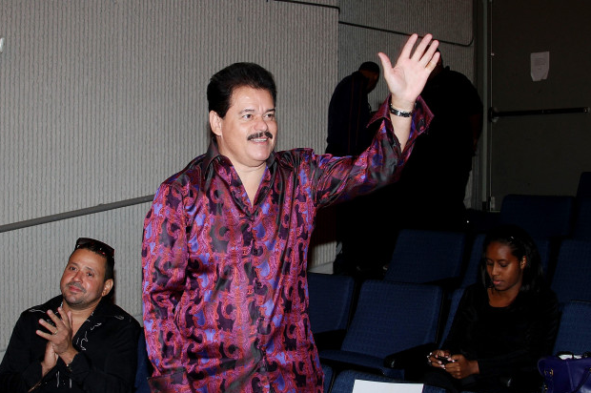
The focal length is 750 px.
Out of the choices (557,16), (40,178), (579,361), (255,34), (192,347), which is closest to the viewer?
(192,347)

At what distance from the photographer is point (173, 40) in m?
4.62

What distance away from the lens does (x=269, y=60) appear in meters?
5.04

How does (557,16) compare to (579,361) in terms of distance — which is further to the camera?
(557,16)

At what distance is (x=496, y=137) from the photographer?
25.2ft

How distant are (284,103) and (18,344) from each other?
9.35 ft

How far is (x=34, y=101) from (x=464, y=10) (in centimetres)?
485

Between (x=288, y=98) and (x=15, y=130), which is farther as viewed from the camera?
(x=288, y=98)

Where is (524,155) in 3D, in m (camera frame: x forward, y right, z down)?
(7.45, 2.26, -0.40)

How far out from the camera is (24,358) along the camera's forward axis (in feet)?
8.87

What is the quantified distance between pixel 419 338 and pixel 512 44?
4929 mm

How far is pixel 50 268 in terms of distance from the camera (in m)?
4.27

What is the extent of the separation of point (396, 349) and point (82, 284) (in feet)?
4.72

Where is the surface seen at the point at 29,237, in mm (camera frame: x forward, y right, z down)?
(4187, -1501, 228)

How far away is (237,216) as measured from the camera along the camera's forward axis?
63.9 inches

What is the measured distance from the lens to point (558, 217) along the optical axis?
4.96m

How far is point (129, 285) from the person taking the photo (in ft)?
14.9

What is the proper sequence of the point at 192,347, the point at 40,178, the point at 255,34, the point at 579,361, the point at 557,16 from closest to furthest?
the point at 192,347 → the point at 579,361 → the point at 40,178 → the point at 255,34 → the point at 557,16

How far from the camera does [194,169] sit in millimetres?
1656

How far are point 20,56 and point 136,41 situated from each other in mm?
703

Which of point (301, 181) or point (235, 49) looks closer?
point (301, 181)

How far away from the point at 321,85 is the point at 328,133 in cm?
34

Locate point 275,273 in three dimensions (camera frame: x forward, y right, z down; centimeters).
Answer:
(161, -4, 16)
